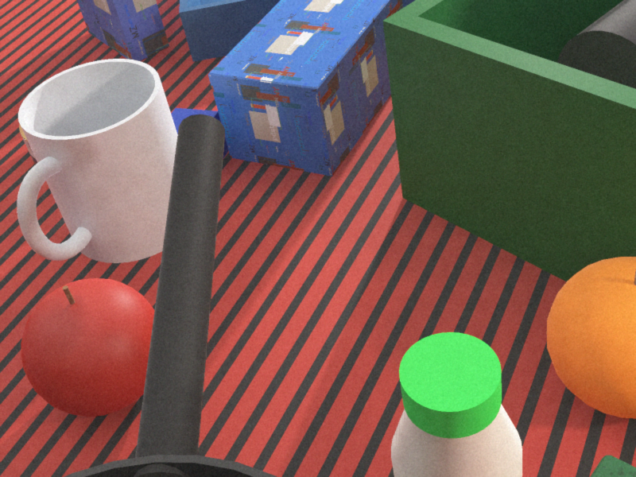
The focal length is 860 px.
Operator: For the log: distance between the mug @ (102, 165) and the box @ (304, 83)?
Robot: about 12.9cm
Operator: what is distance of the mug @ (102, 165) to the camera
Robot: about 47.3cm
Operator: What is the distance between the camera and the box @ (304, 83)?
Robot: about 51.4cm
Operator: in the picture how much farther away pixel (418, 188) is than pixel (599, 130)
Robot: about 12.9cm
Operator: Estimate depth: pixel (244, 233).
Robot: about 52.4cm
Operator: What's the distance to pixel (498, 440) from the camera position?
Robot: about 26.2cm
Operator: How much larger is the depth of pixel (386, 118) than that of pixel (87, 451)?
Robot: about 17.3cm
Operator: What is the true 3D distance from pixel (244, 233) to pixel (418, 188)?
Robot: about 10.9cm
